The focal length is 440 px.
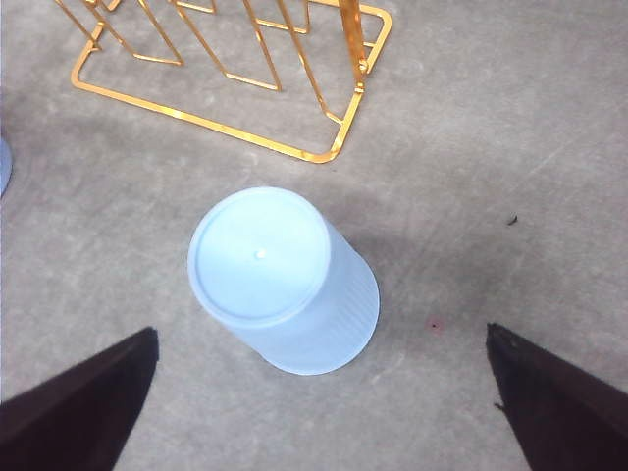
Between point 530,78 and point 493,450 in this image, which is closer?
point 493,450

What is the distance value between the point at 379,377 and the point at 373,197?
0.359 feet

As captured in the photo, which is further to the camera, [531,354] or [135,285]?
[135,285]

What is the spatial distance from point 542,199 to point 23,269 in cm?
34.2

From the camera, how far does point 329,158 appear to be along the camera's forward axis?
29.6 cm

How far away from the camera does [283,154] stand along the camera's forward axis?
0.997 feet

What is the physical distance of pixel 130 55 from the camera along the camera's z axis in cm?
35.3

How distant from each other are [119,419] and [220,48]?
0.310 m

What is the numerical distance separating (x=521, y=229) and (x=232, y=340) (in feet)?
0.607

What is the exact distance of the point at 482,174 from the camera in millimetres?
278

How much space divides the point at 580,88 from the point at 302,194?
0.191 meters

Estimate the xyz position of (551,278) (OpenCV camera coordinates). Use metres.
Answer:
(0.130, 0.025, 0.252)

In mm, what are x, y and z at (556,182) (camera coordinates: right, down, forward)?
(141, -32, 269)

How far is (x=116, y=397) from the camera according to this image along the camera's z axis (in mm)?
91

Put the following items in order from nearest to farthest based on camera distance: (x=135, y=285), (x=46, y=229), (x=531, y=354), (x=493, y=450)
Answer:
(x=531, y=354) → (x=493, y=450) → (x=135, y=285) → (x=46, y=229)

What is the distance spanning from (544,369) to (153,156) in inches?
11.51

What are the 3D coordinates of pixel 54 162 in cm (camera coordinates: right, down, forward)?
(-19.9, -5.3, 33.1)

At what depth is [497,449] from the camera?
0.750ft

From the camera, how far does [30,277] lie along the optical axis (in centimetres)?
30.2

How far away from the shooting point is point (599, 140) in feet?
0.896

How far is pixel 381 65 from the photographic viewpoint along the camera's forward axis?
1.032ft

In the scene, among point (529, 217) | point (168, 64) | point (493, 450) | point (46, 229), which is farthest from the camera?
point (168, 64)

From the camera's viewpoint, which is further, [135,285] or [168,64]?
[168,64]
